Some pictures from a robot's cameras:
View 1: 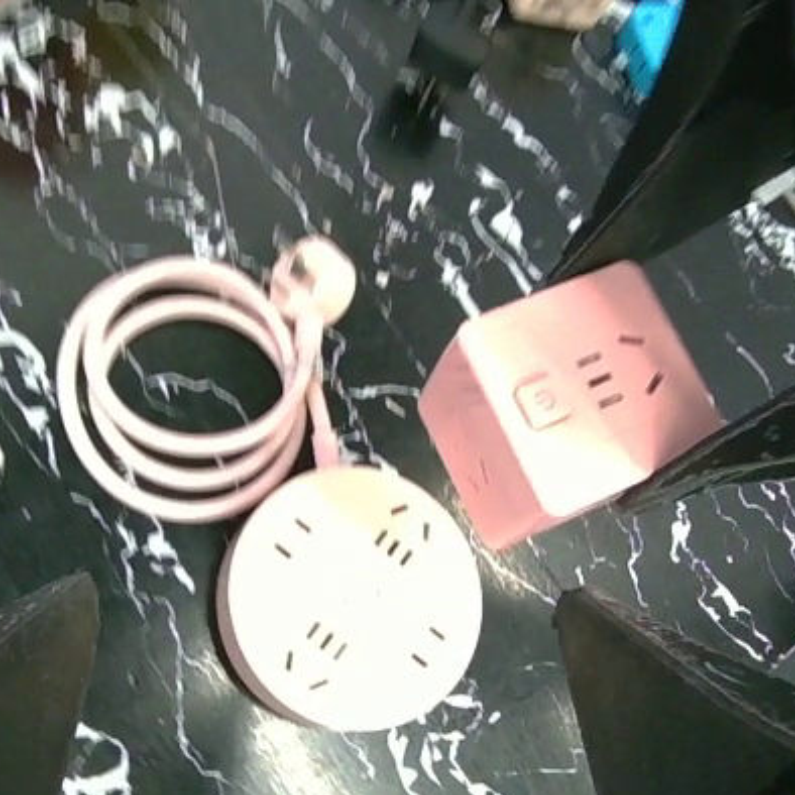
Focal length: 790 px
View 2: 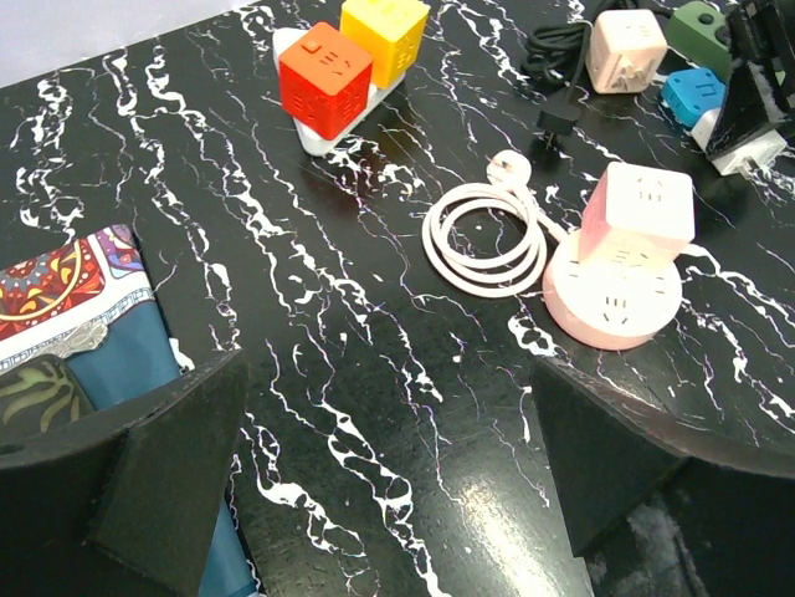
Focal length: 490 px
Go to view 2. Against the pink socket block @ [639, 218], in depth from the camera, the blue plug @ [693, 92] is farther.
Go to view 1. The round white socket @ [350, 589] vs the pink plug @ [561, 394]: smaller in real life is the pink plug.
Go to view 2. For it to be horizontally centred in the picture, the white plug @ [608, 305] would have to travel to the left.
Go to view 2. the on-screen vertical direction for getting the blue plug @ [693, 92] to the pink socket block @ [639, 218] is down
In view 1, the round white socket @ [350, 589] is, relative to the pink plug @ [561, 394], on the left.
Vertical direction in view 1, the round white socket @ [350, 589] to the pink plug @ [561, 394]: up.
